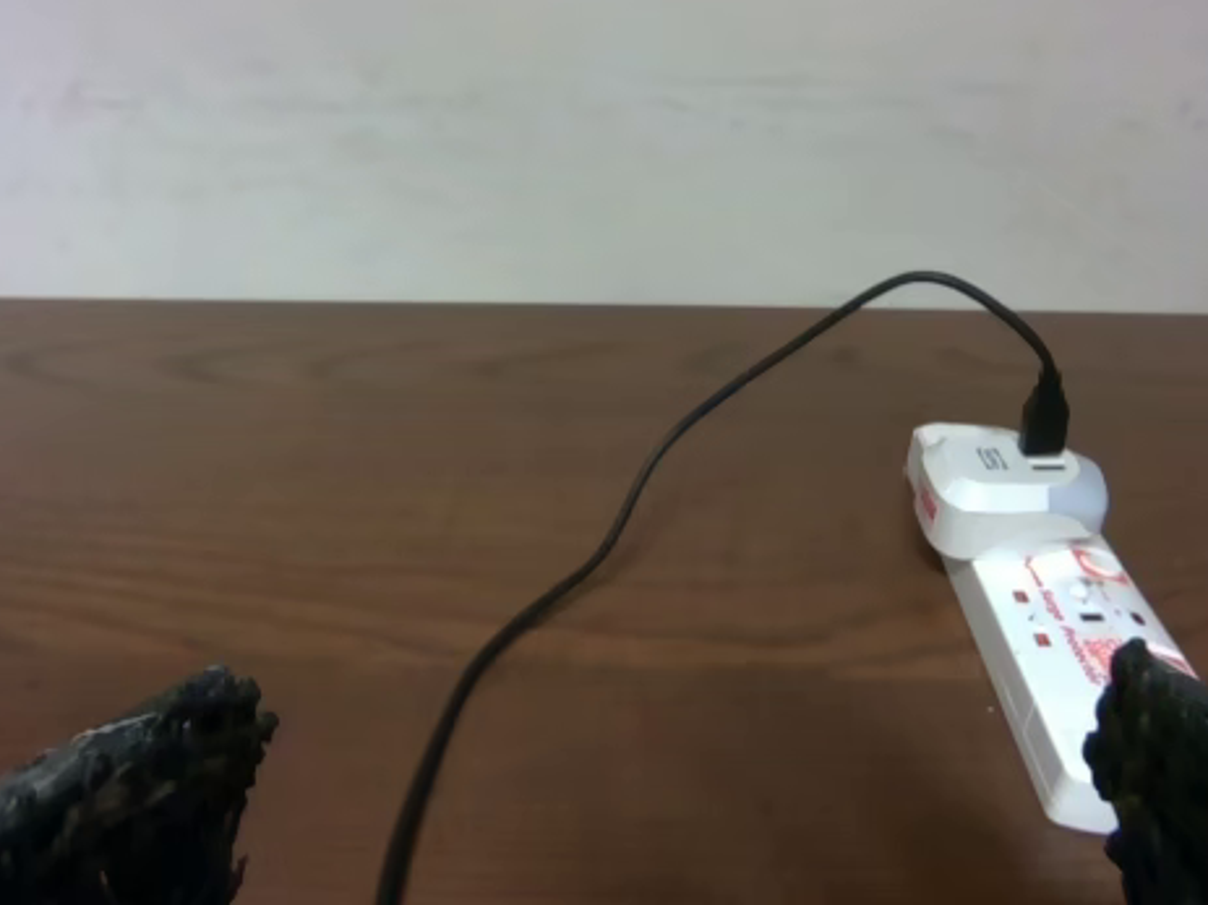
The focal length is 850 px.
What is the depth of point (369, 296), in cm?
63.1
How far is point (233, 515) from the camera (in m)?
0.411
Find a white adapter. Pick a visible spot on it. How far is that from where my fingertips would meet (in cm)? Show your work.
Where the fingertips would meet: at (653, 743), depth ≈ 9.5 cm
White adapter: at (1013, 509), depth ≈ 32.8 cm
Ahead = object depth − fingertip depth = 32.8 − 9.5 = 23.3 cm
Right of the fingertips ≈ 14.0 cm
Down from the fingertips ≈ -0.5 cm
Straight-line distance = √(ahead² + right² + down²) = √(23.3² + 14.0² + (-0.5)²) = 27.2 cm
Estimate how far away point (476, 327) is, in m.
0.595
